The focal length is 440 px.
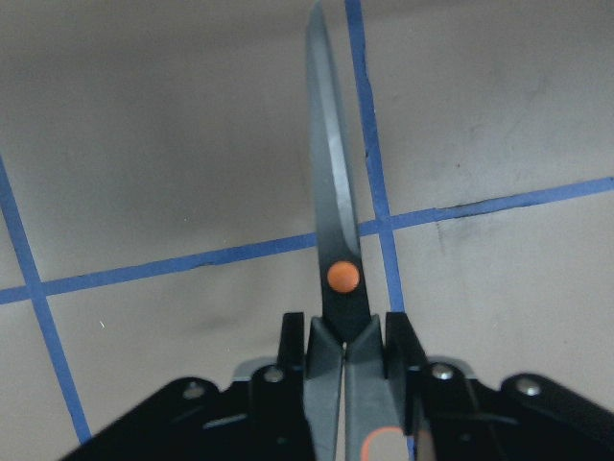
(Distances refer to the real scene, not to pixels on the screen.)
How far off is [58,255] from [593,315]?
0.38m

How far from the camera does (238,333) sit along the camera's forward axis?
306mm

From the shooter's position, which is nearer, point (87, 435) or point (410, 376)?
point (410, 376)

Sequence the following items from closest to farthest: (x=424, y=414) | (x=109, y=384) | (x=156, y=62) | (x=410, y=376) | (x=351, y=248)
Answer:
(x=424, y=414)
(x=410, y=376)
(x=351, y=248)
(x=156, y=62)
(x=109, y=384)

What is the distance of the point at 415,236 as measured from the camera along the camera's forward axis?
0.31 meters

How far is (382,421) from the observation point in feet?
0.47

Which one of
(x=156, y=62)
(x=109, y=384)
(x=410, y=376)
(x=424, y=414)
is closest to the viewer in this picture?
(x=424, y=414)

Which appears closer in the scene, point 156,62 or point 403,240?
point 156,62

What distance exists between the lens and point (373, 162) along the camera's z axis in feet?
0.99

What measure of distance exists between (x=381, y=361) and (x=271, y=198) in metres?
0.17

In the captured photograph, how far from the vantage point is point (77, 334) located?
296 mm

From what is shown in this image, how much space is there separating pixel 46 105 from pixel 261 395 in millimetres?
261

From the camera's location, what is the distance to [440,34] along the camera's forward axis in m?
0.30

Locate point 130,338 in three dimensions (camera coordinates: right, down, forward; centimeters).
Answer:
(-12.1, 7.3, 29.9)

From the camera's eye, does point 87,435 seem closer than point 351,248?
No

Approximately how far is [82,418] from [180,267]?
0.425 ft

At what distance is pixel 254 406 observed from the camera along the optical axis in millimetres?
97

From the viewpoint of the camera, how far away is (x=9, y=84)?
274 millimetres

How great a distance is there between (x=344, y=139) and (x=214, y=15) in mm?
185

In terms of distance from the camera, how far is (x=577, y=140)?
313mm

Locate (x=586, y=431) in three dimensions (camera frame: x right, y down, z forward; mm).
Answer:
(55, 40, 87)

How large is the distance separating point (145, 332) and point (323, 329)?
0.643 feet

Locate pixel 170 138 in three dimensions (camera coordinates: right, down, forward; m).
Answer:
(-0.091, -0.059, 0.287)
